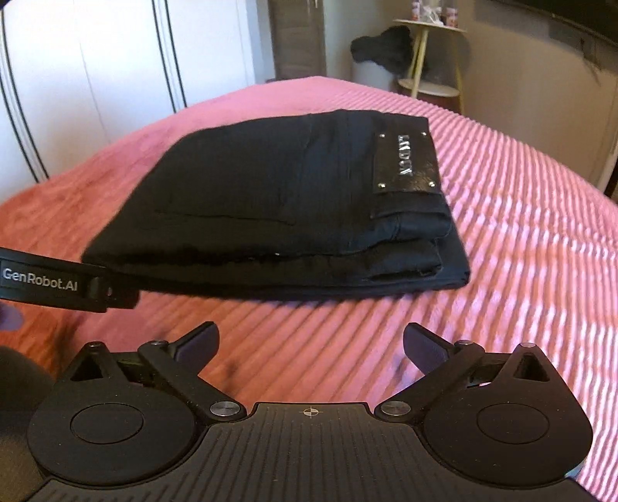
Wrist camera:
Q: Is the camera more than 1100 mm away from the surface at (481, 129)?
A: No.
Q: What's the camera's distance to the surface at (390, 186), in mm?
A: 246 mm.
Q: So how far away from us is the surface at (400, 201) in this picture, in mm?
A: 233 mm.
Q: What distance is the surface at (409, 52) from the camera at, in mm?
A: 1528 mm.
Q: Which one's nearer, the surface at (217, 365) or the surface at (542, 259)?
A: The surface at (217, 365).
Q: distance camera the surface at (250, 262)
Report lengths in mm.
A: 236 mm.
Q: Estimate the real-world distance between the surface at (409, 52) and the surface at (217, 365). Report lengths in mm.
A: 2133 mm.
